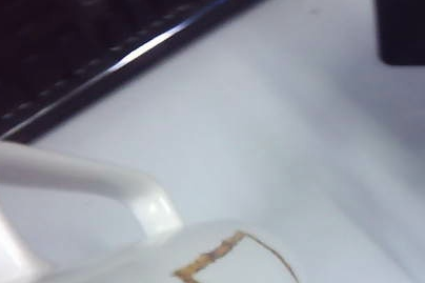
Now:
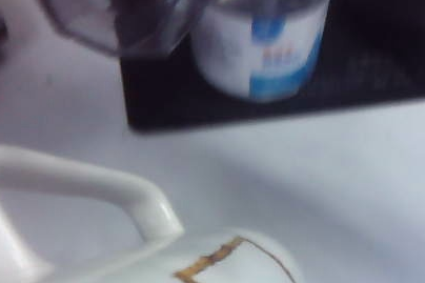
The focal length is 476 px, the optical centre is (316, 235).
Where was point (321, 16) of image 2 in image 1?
out of view
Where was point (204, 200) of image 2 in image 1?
out of view
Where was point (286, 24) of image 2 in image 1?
out of view
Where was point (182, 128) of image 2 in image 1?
[424, 63]
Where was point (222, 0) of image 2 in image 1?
out of view
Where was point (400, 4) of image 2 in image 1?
out of view
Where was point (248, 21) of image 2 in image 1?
out of view
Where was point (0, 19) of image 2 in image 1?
out of view
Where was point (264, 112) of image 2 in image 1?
out of view
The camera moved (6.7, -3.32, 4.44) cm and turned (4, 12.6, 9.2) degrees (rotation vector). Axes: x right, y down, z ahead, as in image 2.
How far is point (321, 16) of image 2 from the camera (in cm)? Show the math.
Match in image 1: out of view, so can't triangulate
Depth: about 28.8 cm
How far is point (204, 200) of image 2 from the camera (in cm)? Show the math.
Match in image 1: out of view, so can't triangulate
Depth: about 28.2 cm
